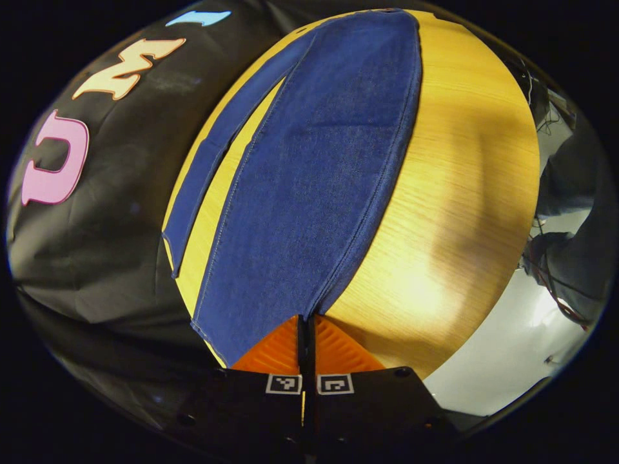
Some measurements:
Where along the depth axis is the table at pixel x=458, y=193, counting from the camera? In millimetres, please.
Around 94 millimetres.
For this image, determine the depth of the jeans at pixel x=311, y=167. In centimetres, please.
It's 16.4 centimetres away.
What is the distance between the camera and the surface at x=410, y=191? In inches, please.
That's 4.5 inches.
